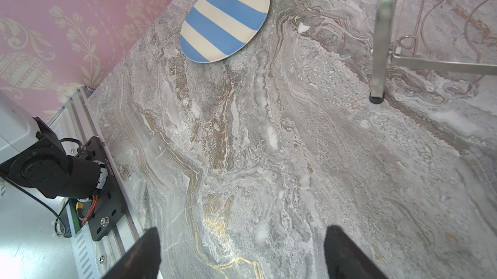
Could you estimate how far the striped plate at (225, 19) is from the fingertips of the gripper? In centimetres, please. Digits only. 42
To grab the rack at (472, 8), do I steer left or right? right
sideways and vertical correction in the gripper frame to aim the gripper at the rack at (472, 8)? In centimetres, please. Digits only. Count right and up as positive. 28, 7
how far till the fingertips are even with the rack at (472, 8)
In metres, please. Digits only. 0.22
